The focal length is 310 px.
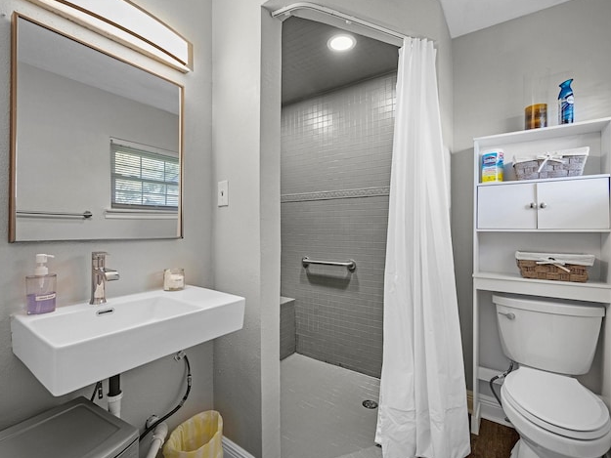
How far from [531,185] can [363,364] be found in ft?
5.51

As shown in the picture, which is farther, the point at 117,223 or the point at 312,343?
the point at 312,343

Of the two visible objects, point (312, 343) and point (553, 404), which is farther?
point (312, 343)

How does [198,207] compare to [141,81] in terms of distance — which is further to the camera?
[198,207]

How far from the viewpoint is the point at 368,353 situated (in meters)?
2.39

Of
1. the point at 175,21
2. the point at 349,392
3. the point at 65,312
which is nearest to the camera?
the point at 65,312

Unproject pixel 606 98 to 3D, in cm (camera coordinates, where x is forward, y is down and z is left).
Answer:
(171, -72, -166)

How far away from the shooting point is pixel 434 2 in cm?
173

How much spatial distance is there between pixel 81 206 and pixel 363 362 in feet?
7.00

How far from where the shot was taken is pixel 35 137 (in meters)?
1.00

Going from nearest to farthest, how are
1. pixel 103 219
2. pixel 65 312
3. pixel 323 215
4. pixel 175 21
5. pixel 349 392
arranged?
pixel 65 312
pixel 103 219
pixel 175 21
pixel 349 392
pixel 323 215

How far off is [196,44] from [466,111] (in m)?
1.73

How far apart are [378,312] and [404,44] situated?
176 cm

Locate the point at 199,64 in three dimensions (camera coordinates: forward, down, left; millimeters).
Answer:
(1502, -803, 517)

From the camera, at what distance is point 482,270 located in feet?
6.59

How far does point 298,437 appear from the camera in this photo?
66.7 inches

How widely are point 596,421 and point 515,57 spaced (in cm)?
198

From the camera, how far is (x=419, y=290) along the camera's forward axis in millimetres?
1523

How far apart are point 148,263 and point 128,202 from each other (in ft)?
0.86

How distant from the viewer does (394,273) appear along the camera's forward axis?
1.57 m

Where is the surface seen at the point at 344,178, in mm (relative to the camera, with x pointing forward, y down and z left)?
(2525, -416, -319)

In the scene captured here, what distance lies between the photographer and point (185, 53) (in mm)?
1397

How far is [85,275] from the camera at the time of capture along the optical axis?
111 centimetres
